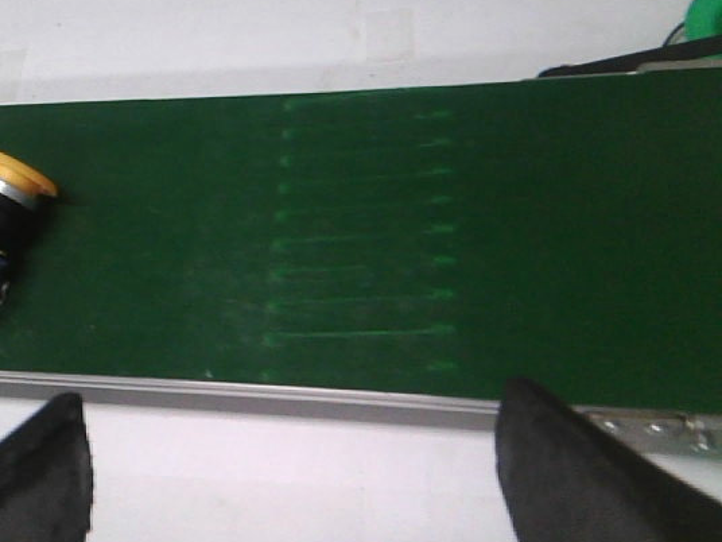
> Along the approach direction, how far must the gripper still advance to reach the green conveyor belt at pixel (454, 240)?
17.4 cm
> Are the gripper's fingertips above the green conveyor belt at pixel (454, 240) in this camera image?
no
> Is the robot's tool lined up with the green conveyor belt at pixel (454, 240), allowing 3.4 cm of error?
no
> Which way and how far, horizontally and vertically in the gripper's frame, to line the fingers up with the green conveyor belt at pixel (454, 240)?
right 6.8 cm, down 2.4 cm
